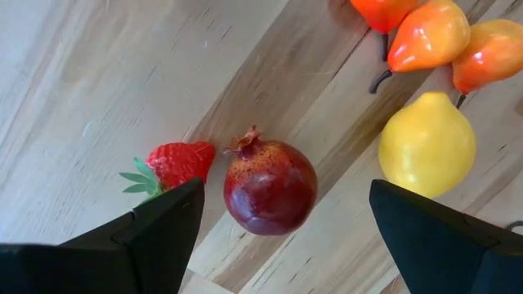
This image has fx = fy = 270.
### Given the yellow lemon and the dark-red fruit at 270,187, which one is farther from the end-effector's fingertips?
the yellow lemon

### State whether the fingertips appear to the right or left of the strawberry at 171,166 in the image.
right

